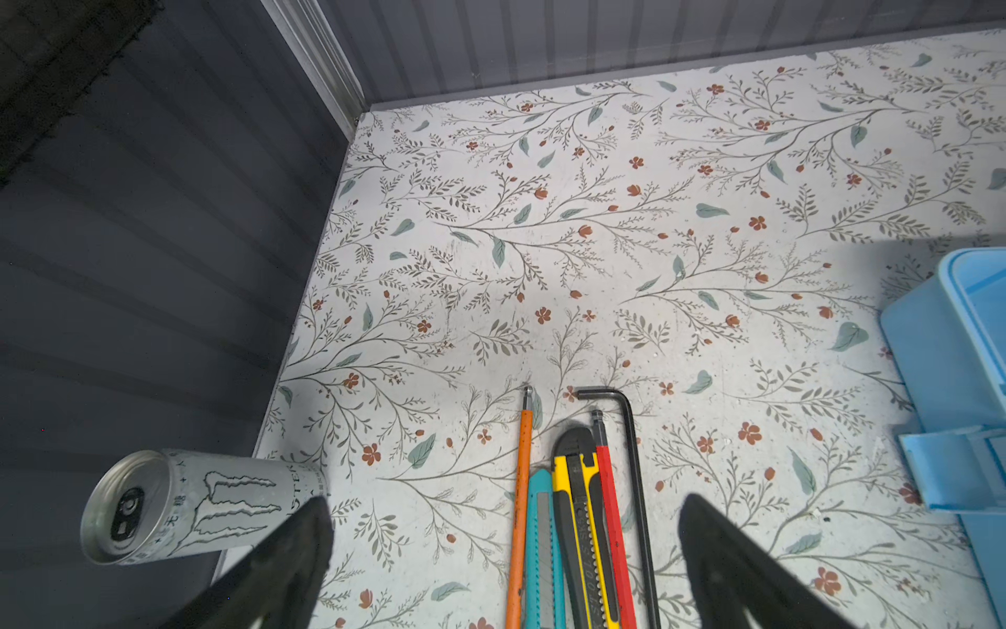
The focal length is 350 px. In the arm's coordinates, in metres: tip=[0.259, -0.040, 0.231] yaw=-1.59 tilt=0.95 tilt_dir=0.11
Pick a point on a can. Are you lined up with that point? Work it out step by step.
Can: pixel (176, 503)
Spot straight below the gripper: (549, 511)
Error right in the picture ≈ -0.201 m
Error up in the picture ≈ 0.006 m
Picture right, in the arm's axes = (cos(yaw), sin(yaw)) = (cos(-1.59), sin(-1.59)) = (-0.019, -1.000)
Picture up, in the arm's axes = (-sin(yaw), cos(yaw)) = (1.000, -0.019)
Move = error right · picture right + error up · picture up = -0.201 · (-0.019, -1.000) + 0.006 · (1.000, -0.019) = (0.010, 0.201) m
New position = tip + move = (0.259, -0.040) + (0.010, 0.201) = (0.269, 0.161) m
Length of the move = √(0.010² + 0.201²) = 0.201 m
Lined up (within 0.02 m)? 0.201 ≥ 0.02, so no
